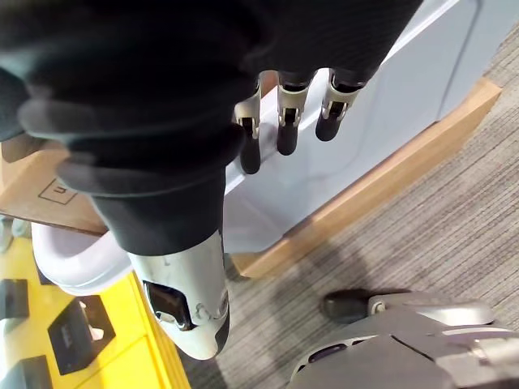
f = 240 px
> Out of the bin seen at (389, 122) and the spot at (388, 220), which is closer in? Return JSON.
{"answer": "bin seen at (389, 122)"}
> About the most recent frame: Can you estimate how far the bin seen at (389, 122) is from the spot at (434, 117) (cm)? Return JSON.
{"answer_cm": 15.3}
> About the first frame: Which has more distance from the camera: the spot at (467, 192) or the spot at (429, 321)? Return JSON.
{"answer": "spot at (467, 192)"}
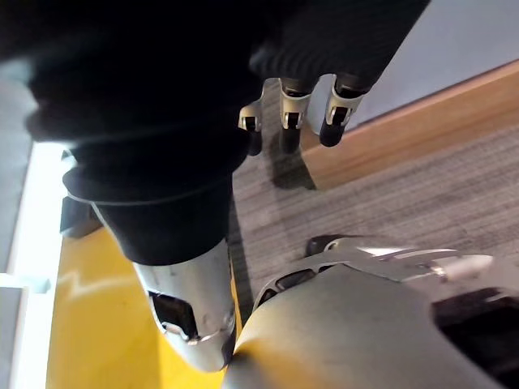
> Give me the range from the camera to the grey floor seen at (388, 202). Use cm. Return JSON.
{"answer_cm": 58.2}
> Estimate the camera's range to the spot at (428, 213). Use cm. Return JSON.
{"answer_cm": 54.2}
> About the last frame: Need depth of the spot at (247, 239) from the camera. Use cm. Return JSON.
{"answer_cm": 69.6}
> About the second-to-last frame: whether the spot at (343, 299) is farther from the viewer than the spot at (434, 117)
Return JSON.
{"answer": true}
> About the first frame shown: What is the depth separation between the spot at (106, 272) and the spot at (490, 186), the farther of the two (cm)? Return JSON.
{"answer_cm": 34.8}
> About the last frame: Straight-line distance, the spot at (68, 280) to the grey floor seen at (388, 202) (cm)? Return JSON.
{"answer_cm": 79.4}
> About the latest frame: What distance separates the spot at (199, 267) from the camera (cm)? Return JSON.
{"answer_cm": 7.7}
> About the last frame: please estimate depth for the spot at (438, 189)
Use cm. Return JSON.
{"answer_cm": 54.9}
